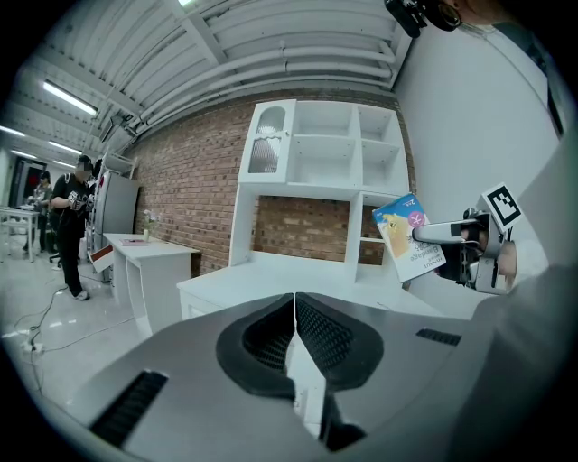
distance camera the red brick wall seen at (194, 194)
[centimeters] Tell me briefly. Roughly 118.3cm.
